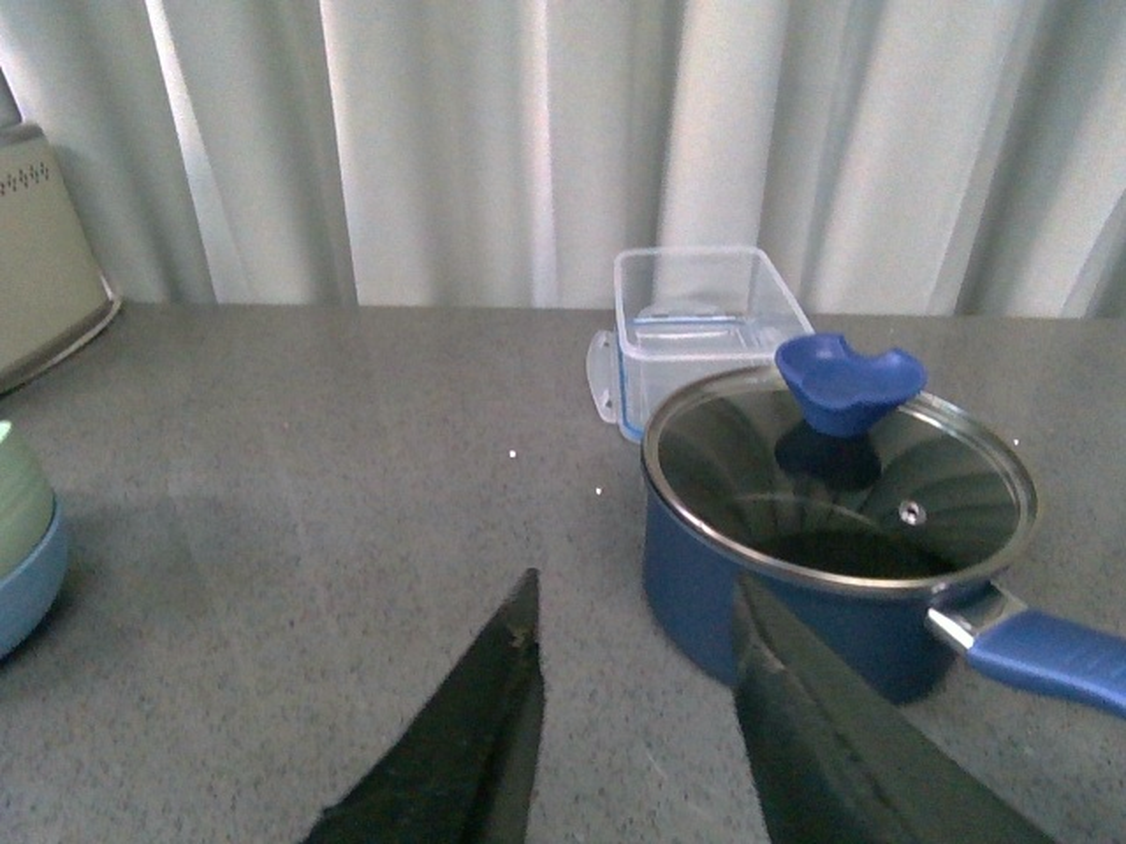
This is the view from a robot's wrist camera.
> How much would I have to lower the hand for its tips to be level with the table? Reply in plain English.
The tool tip's height over the table is 20.3 cm.
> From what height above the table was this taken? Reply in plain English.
The lens's height over the table is 27.6 cm.
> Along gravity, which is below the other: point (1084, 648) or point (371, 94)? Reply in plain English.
The one that's lower is point (1084, 648).
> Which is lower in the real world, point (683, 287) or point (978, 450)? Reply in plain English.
Of point (683, 287) and point (978, 450), point (683, 287) is lower.
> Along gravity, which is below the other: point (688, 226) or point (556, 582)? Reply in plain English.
Of point (688, 226) and point (556, 582), point (556, 582) is lower.
